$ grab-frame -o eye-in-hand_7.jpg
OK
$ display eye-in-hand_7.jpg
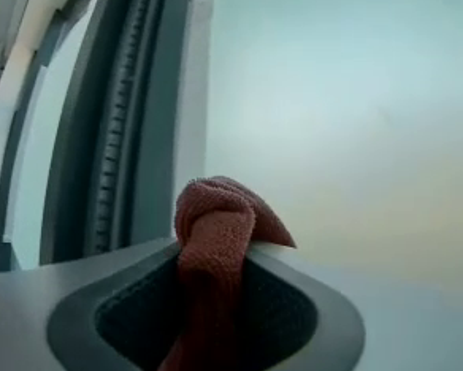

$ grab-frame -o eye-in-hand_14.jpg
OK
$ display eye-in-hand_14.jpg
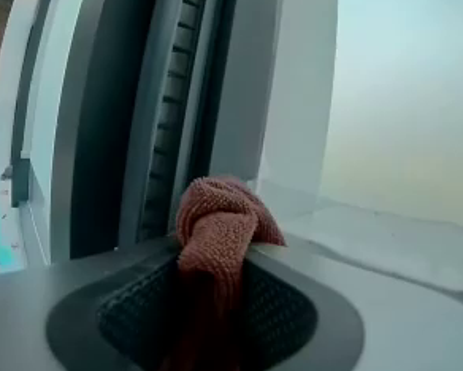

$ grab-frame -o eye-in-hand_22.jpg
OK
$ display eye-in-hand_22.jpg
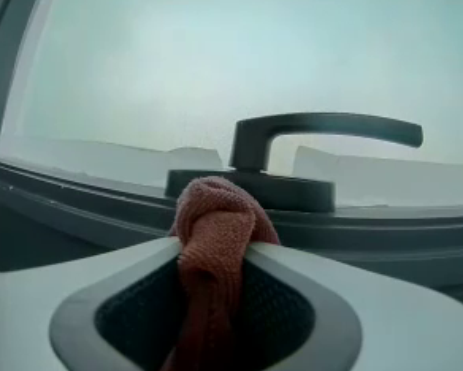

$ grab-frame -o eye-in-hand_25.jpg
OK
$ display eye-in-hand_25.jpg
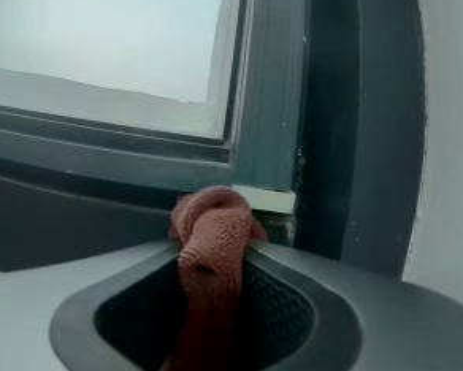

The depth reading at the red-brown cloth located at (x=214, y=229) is 3.8 in.
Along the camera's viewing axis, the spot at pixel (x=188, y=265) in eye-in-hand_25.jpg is 3.8 in out.
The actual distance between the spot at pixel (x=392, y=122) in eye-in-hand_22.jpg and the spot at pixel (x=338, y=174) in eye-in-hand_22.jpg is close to 2.4 in.
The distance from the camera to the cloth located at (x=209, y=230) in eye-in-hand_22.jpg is 3.8 in.
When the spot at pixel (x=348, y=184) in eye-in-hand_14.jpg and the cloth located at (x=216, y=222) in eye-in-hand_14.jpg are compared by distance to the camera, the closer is the cloth located at (x=216, y=222) in eye-in-hand_14.jpg.
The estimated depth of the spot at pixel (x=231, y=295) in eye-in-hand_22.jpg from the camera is 3.7 in.
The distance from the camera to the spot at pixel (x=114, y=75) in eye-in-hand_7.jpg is 9.1 in.
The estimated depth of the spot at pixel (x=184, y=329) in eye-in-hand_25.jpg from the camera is 4.3 in.
